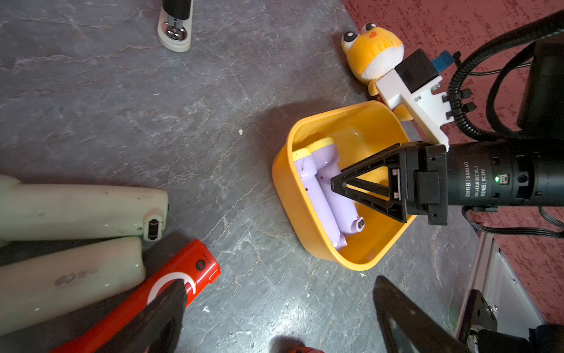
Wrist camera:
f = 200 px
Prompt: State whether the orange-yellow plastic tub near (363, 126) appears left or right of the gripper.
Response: right

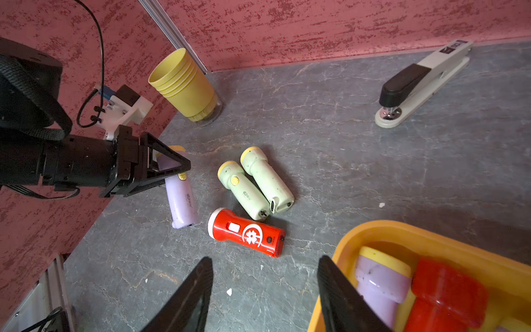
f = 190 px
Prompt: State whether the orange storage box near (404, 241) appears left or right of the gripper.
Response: right

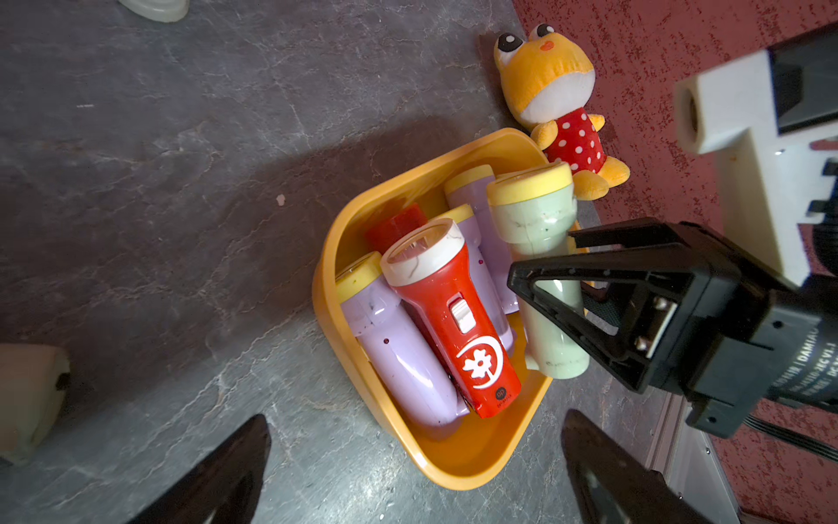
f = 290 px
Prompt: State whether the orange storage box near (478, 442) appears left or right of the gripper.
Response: right

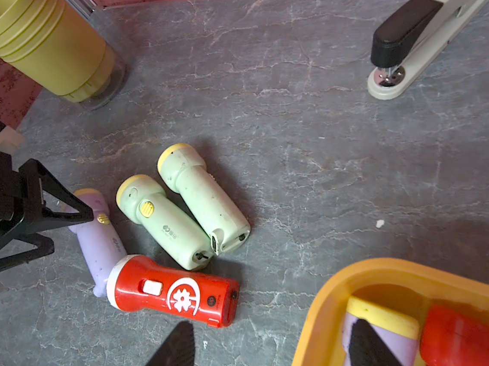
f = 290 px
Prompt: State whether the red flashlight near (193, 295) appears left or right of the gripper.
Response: left

